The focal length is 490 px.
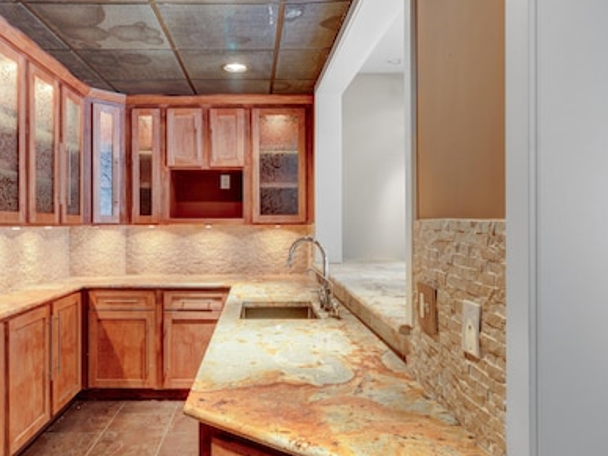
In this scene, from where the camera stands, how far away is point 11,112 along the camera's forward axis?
8.95 feet

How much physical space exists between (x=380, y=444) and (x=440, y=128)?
0.82 meters

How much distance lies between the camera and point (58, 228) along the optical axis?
4.15 m

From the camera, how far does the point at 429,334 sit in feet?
4.62

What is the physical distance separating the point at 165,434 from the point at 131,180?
2144mm

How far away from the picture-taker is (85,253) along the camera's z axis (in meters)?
4.33

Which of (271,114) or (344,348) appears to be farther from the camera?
(271,114)

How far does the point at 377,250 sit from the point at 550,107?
3675mm

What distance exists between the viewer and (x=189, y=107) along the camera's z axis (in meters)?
4.25

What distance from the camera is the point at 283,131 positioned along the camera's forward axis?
14.3 feet

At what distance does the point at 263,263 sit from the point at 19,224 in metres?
2.25

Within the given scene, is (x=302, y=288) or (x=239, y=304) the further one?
(x=302, y=288)

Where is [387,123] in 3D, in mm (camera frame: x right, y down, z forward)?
(740, -952, 4621)

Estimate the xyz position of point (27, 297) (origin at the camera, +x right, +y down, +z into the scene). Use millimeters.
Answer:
(-1811, 457, 3023)

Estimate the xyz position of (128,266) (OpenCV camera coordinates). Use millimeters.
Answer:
(-1676, 365, 4493)

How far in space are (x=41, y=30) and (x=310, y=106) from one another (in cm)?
226

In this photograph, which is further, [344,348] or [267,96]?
[267,96]

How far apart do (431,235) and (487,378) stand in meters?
0.45

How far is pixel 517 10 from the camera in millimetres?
955

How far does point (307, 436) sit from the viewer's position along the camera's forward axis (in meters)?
1.09

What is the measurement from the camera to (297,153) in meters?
4.37

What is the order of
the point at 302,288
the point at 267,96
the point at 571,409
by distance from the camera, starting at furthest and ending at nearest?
1. the point at 267,96
2. the point at 302,288
3. the point at 571,409

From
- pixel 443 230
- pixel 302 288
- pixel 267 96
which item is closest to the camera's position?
pixel 443 230
